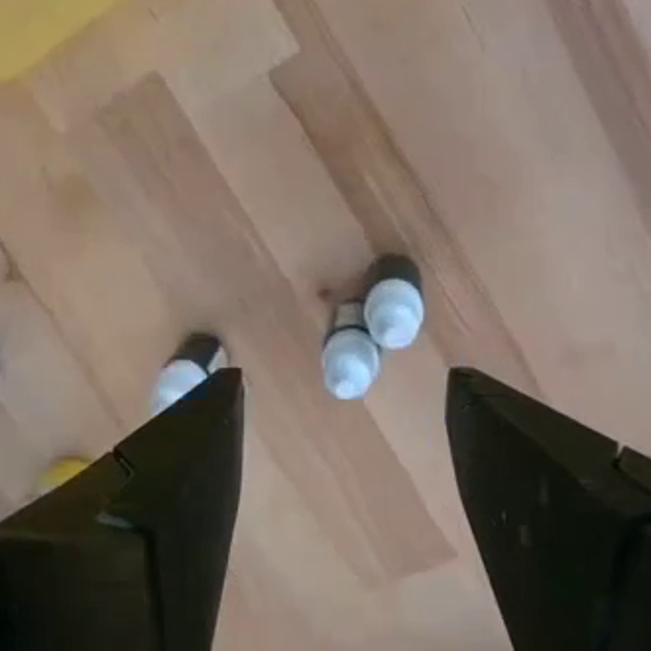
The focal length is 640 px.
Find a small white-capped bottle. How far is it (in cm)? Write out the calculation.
Location: (394, 295)
Edge pixels: (366, 302), (423, 302)
Apparent span = 423 - 366 = 57 px
Real span ≈ 1.7 cm
Depth = focal length * real span / apparent span = 640 * 1.7 / 57 = 19.1 cm
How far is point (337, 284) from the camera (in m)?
0.23
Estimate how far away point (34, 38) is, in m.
0.21
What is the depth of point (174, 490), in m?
0.07
